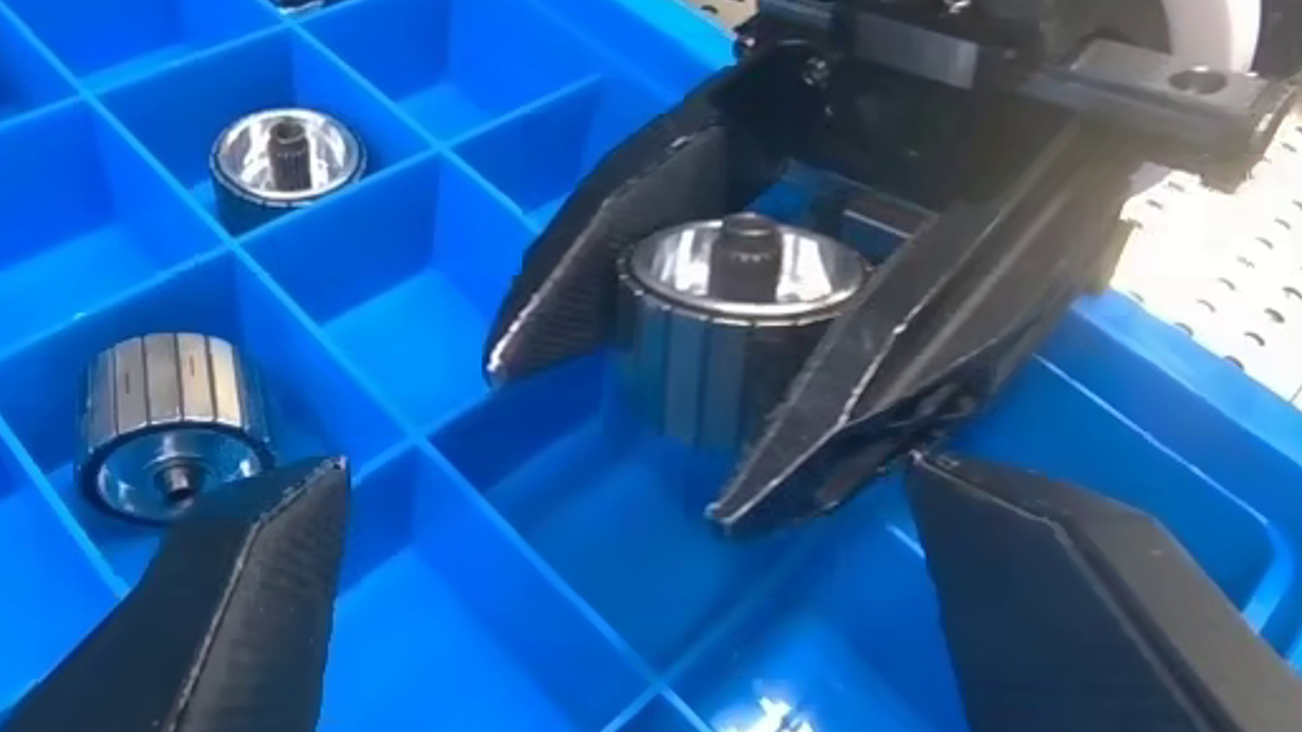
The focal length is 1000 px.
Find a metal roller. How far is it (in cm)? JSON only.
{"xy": [172, 420], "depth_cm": 17.1}
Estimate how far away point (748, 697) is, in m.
0.182
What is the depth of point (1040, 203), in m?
0.132
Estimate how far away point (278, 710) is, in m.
0.080
